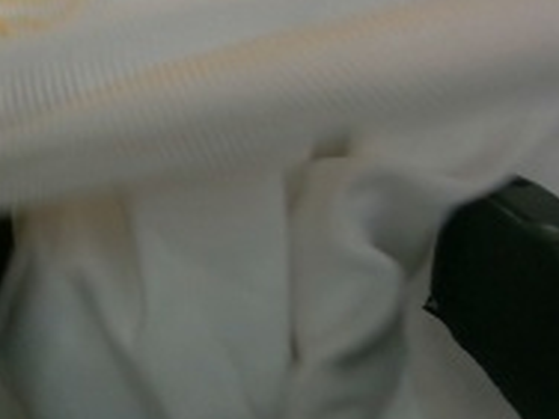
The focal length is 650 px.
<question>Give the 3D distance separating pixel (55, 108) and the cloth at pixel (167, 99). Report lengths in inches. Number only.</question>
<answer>0.6</answer>
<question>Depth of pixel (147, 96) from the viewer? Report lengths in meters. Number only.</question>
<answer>0.085</answer>
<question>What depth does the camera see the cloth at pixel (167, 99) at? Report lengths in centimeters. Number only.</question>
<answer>8.5</answer>
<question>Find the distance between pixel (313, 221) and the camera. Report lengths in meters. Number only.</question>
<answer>0.093</answer>
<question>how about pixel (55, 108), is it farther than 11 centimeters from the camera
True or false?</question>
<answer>false</answer>
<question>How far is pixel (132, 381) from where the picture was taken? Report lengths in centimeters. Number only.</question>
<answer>8.8</answer>
